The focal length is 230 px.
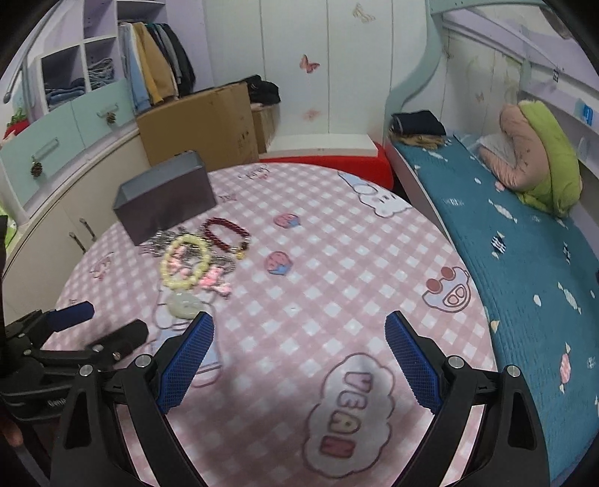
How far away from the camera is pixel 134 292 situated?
0.217 m

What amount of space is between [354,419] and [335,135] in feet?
5.061

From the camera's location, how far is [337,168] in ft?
4.073

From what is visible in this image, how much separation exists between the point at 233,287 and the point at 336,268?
0.102 meters

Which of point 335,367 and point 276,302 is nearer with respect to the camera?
point 335,367

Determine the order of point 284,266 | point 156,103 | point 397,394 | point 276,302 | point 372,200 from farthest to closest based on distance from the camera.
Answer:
point 156,103, point 372,200, point 284,266, point 276,302, point 397,394

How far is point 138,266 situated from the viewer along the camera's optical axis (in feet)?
0.803

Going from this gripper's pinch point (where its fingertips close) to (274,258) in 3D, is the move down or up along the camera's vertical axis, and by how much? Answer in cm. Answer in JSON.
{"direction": "up", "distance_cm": 2.9}

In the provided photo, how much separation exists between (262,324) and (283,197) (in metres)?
0.188

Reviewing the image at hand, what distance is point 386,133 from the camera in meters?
1.324

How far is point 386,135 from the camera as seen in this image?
1.334m

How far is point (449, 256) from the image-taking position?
0.717ft

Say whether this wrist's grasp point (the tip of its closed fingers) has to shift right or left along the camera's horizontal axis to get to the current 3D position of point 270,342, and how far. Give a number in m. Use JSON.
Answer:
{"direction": "left", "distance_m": 0.025}

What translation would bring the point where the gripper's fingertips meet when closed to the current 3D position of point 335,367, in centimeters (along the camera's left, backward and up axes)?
(-2.5, -2.7, -5.1)

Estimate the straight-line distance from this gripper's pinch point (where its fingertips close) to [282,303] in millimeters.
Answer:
74

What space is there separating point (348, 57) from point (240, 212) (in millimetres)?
1387

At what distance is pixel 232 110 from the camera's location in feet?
2.549

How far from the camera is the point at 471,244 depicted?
1.960 ft

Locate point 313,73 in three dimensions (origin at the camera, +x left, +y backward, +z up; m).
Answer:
(-0.079, -1.125, 1.099)

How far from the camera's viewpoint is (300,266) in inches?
9.00

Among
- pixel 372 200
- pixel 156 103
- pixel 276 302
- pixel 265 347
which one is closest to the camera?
pixel 265 347

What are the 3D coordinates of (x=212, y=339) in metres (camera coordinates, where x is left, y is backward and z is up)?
(0.047, -0.110, -0.047)

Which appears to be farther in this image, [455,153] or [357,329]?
[455,153]

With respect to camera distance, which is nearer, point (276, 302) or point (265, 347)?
point (265, 347)

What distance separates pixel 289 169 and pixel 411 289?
0.910 ft

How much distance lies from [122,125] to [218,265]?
3.583 ft

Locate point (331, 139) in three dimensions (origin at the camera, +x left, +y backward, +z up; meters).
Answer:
(-0.191, -1.318, 0.691)
